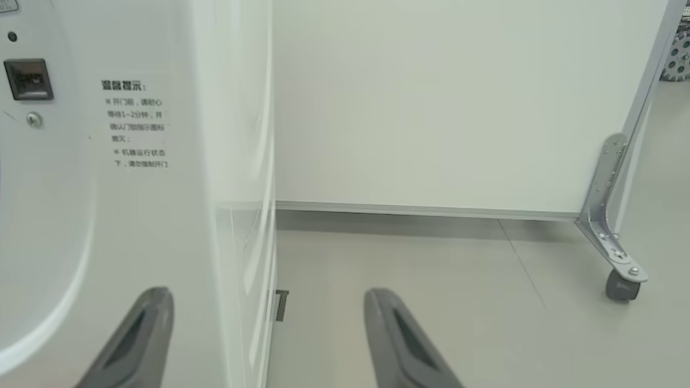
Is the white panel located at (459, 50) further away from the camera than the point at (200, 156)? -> Yes
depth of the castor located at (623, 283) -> I'd say 83.5 centimeters.
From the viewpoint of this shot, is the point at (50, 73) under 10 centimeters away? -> No
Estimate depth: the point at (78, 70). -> The camera is 21.2 centimeters from the point at (78, 70).
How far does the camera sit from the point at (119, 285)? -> Roughly 26.7 centimeters from the viewpoint.
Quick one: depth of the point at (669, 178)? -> 130.0 centimeters, roughly.
